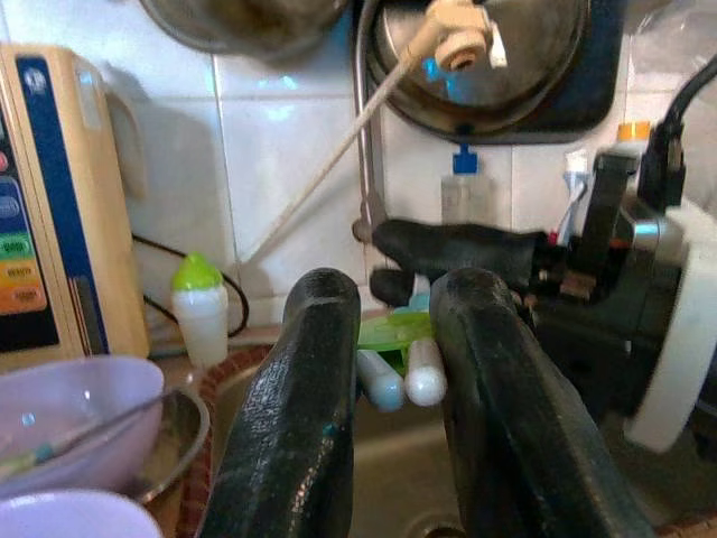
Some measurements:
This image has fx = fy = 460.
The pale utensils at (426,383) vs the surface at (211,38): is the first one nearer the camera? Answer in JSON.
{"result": true}
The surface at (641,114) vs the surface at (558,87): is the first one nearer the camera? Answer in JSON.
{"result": false}
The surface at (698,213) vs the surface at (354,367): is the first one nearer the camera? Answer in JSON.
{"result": false}
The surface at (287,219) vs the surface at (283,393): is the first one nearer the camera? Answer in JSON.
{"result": false}
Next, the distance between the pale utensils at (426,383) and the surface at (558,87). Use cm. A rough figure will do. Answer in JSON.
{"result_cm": 58}
